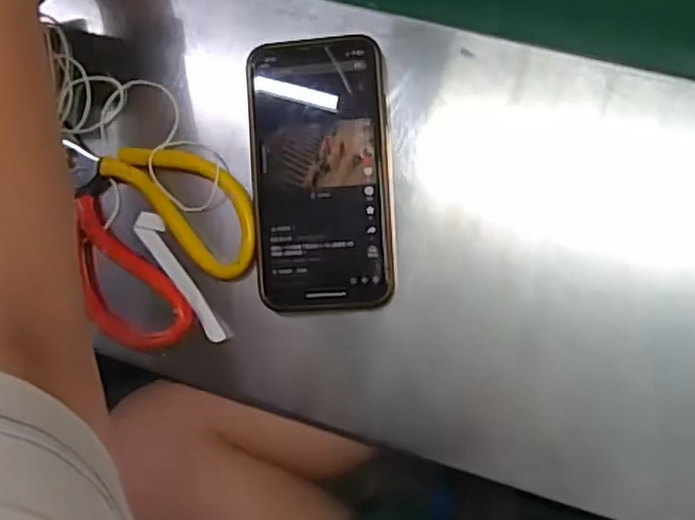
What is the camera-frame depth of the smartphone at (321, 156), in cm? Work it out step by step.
Edge pixels: (314, 39), (329, 309)
Physical span across the line of sight ≈ 15.3 cm
Span in the image = sqrt((329 - 314)^2 + (309 - 39)^2) = 270 px
Focal length ≈ 650 px
Depth = focal length * physical span / span in the image = 650 * 15.3 / 270 = 36.8 cm
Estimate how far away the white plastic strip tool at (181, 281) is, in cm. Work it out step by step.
Edge pixels: (139, 213), (224, 340)
Physical span across the line of sight ≈ 9.2 cm
Span in the image = sqrt((224 - 139)^2 + (340 - 213)^2) = 153 px
Depth = focal length * physical span / span in the image = 650 * 9.2 / 153 = 39.1 cm
